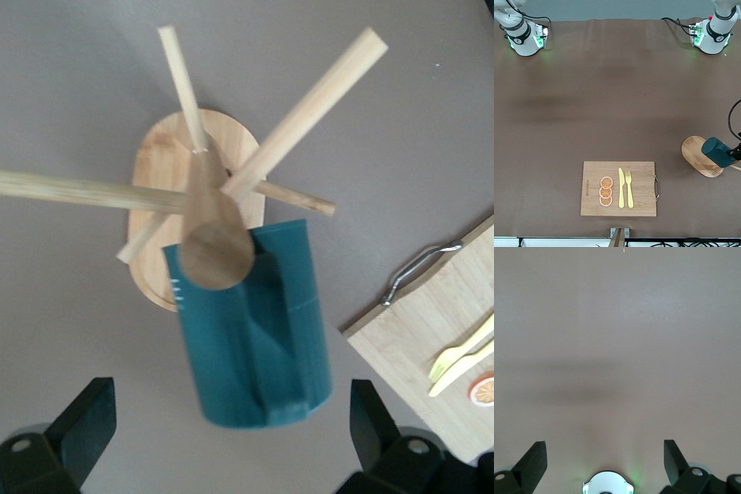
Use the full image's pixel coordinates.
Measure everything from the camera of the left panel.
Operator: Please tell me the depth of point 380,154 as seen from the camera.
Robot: approximately 42.2 centimetres
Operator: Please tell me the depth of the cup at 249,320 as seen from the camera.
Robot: approximately 16.6 centimetres
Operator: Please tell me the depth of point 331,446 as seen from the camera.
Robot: approximately 56.5 centimetres
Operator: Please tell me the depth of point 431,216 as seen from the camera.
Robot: approximately 45.4 centimetres
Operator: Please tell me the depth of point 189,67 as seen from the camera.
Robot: approximately 37.1 centimetres
